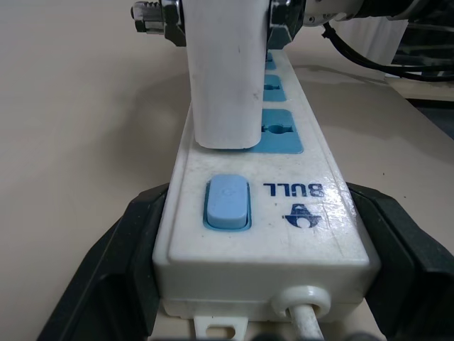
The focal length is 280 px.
Width across the blue rocker switch, please. Answer in cm. Return JSON.
Answer:
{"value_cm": 1.3}
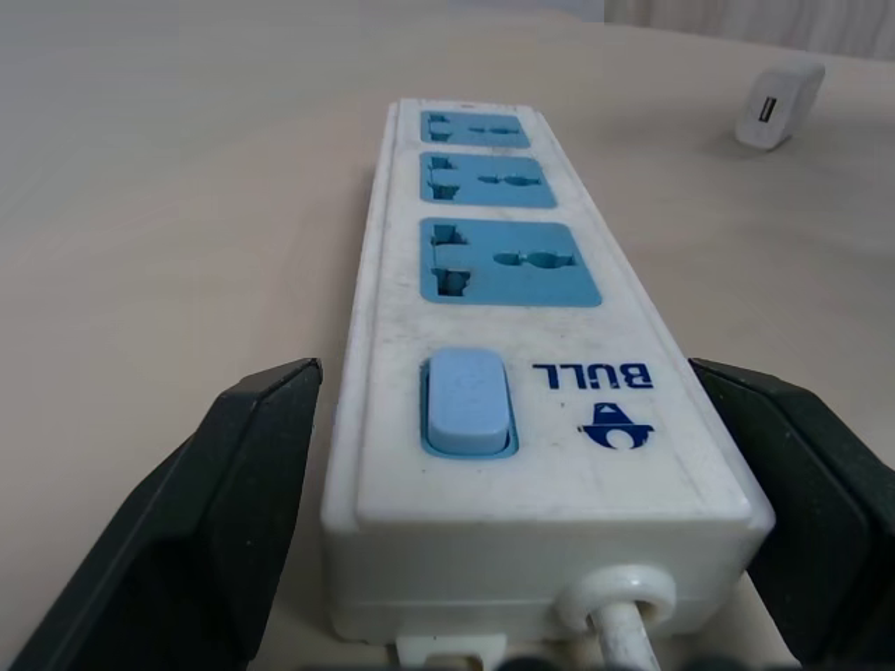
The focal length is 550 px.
Width across the pale blue switch, please. Answer in cm. Return JSON.
Answer:
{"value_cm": 1.1}
